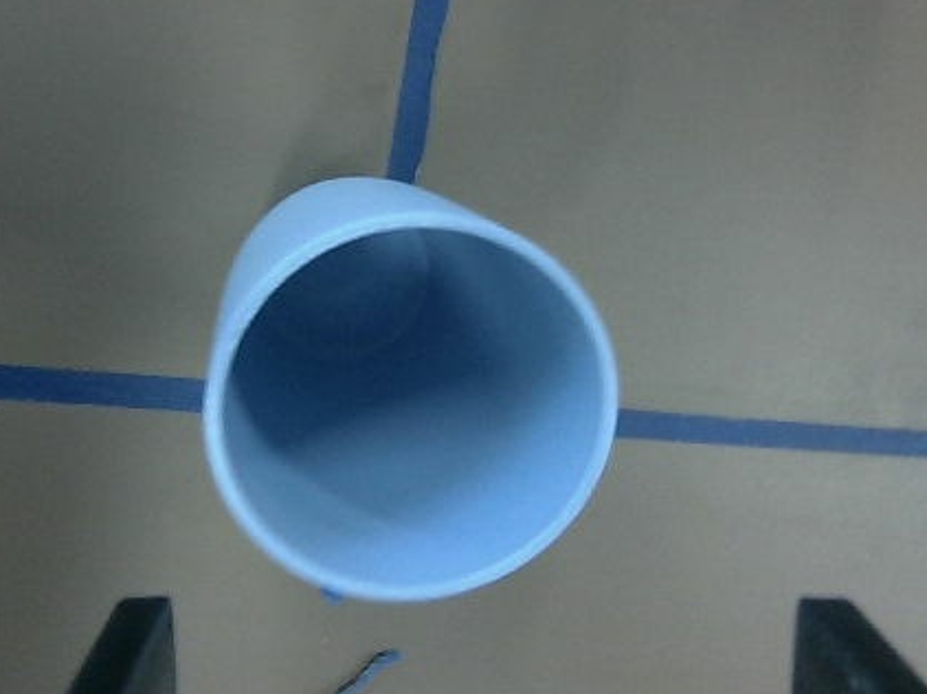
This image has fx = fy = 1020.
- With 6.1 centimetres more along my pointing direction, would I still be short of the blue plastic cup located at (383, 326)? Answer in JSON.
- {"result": true}
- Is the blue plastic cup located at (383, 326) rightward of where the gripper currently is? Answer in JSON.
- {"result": false}
